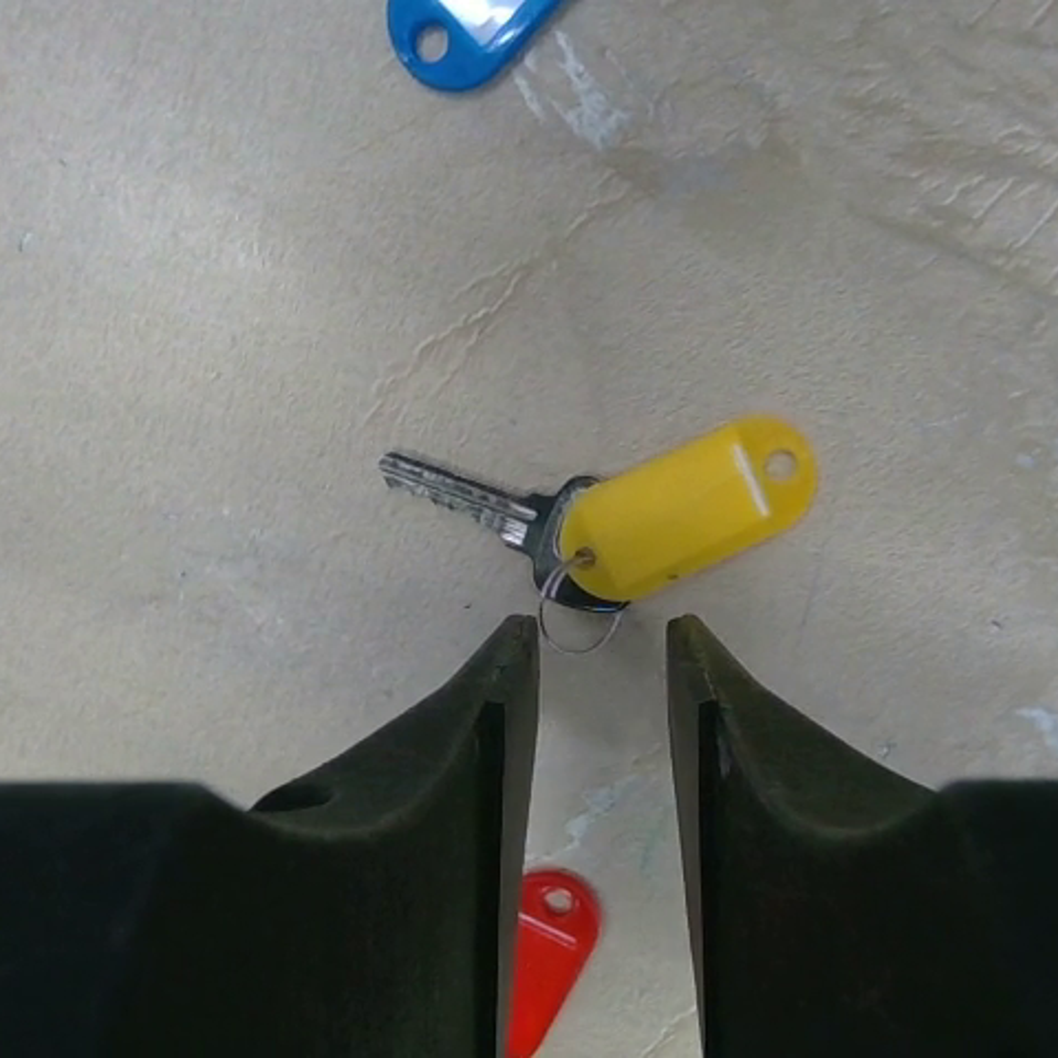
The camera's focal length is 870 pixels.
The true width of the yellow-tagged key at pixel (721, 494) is 0.022 m.
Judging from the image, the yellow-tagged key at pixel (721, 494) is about 0.044 m long.
